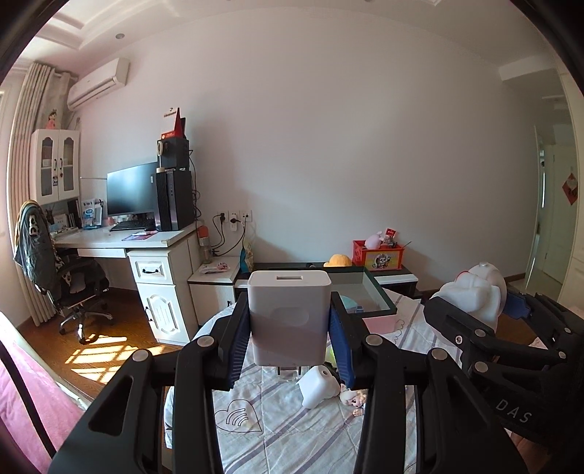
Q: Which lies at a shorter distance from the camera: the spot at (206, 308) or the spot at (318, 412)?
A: the spot at (318, 412)
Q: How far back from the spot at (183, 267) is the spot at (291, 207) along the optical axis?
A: 31 centimeters
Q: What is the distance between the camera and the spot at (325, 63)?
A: 126 centimeters
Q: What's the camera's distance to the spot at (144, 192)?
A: 133 centimeters
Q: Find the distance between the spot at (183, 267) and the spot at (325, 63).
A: 172 centimeters
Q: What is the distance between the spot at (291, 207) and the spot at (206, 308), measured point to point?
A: 88 centimeters
